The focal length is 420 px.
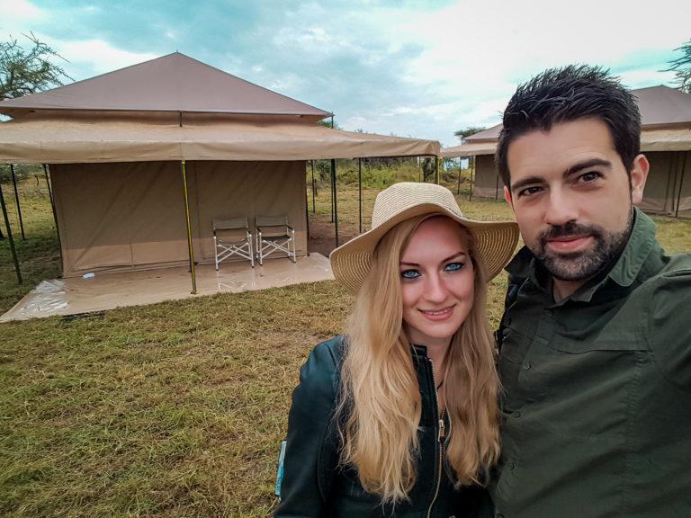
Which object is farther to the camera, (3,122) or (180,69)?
(180,69)

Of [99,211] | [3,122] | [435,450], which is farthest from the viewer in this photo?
[99,211]

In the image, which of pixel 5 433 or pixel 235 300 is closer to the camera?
pixel 5 433

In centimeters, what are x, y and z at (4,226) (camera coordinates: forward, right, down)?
(1298, -1063, -102)

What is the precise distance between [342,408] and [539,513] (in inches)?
21.6

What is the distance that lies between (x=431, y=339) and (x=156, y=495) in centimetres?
203

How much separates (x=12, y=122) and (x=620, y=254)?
7.84 metres

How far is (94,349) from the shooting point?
4.25m

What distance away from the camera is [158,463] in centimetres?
262

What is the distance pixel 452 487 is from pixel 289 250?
712cm

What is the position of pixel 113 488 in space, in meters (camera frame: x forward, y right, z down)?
(2.43, -1.35, 1.34)

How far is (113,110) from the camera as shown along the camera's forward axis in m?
7.11

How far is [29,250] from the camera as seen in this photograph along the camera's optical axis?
9383mm

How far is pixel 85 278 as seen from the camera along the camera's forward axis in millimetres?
7066

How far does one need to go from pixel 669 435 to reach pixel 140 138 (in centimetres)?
638

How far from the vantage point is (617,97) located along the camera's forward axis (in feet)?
3.38

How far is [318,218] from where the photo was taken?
561 inches

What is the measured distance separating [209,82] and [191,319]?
5533 mm

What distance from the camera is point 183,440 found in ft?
9.24

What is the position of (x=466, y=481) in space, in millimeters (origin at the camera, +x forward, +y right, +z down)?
(1271, 369, 679)

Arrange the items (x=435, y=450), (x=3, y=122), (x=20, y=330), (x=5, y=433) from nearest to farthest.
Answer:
(x=435, y=450) → (x=5, y=433) → (x=20, y=330) → (x=3, y=122)

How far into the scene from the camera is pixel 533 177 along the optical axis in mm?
1059

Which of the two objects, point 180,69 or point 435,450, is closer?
point 435,450
